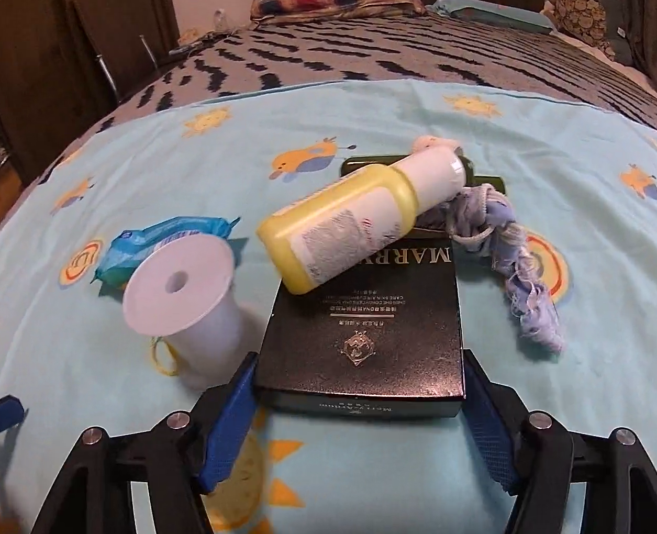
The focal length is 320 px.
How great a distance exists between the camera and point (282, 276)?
10.9cm

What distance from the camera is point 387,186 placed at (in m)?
0.111

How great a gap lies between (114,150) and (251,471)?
42.0cm

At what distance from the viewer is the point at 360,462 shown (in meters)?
0.095

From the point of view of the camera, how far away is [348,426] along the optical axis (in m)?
0.104

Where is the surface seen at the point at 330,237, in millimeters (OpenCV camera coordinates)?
(0, -10, 106)

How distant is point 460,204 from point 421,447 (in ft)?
0.313

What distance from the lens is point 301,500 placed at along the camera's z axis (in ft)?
0.288

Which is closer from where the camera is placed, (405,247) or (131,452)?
(131,452)

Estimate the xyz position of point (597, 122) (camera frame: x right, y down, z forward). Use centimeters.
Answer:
(30.9, -17.6, 25.1)

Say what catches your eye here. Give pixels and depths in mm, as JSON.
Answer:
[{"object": "yellow bottle", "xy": [352, 225], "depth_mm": 107}]

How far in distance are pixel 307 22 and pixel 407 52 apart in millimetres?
836

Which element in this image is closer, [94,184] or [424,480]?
[424,480]

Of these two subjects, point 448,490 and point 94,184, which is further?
point 94,184

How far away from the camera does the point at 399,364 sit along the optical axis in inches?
3.86

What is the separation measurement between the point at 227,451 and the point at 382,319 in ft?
0.221

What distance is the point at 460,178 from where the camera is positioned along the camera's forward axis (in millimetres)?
120

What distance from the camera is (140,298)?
0.109 metres
